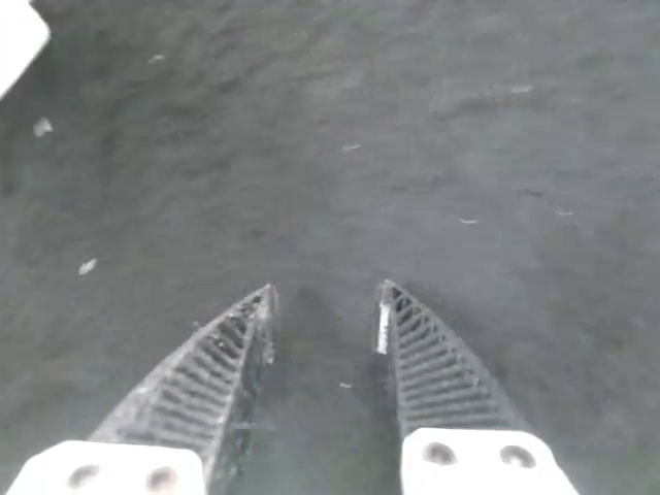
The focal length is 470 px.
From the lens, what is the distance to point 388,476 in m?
0.130

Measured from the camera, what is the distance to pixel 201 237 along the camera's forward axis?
128mm

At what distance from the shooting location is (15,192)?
0.125 m

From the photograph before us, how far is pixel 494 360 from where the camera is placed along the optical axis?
0.131 metres

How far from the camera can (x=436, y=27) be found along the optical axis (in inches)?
5.11

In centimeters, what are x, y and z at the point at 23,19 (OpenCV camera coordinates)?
(-7.8, -5.7, 12.1)

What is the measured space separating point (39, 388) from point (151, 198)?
59mm

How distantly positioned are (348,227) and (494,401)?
0.059 metres

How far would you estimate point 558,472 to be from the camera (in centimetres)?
7.3

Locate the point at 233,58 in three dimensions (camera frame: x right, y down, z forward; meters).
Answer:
(-0.025, -0.049, 0.128)

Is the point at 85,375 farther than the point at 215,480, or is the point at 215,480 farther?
the point at 85,375

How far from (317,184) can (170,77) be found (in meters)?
0.049

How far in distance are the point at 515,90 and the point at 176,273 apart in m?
0.106

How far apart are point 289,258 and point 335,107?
43 millimetres

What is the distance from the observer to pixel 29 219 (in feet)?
0.412

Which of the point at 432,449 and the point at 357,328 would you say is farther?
the point at 357,328

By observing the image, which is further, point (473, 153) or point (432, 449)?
point (473, 153)

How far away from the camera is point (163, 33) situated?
12.7cm

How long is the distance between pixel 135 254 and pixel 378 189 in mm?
69

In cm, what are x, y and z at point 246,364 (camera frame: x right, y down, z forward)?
(-1.6, 2.6, 9.9)

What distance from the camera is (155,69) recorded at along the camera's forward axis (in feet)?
0.416
